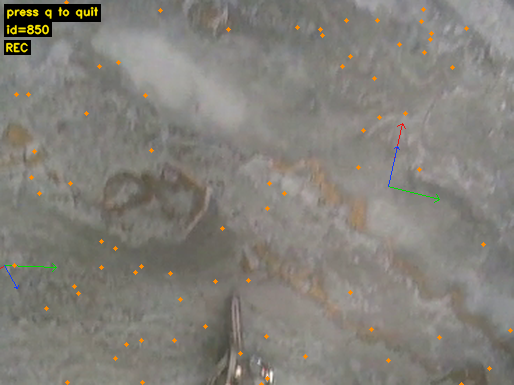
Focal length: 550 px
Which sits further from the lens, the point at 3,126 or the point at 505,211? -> I think the point at 505,211.
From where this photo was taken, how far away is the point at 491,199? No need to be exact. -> It's roughly 0.13 metres from the lens.
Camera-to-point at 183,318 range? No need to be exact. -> About 0.12 metres.
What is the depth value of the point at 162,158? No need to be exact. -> Roughly 0.12 metres from the viewpoint.
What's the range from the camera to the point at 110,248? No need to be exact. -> It's roughly 0.12 metres from the lens.
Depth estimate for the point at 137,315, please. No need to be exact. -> That's 0.12 metres.
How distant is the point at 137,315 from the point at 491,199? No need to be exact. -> Best guess: 0.09 metres.
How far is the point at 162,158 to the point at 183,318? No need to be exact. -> Looks like 0.04 metres.
